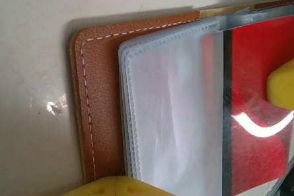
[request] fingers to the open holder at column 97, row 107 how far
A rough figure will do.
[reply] 3 centimetres
